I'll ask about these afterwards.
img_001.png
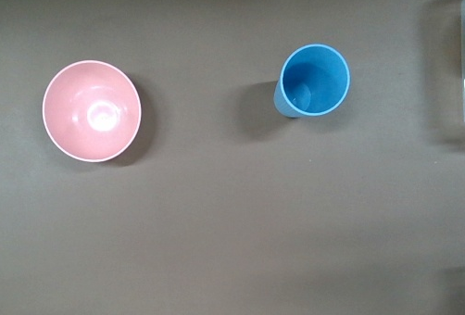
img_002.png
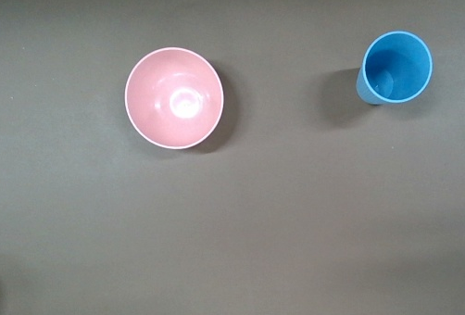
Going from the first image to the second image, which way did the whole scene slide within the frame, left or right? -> Right.
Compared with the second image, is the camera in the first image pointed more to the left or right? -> Right.
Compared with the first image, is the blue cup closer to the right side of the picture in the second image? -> Yes.
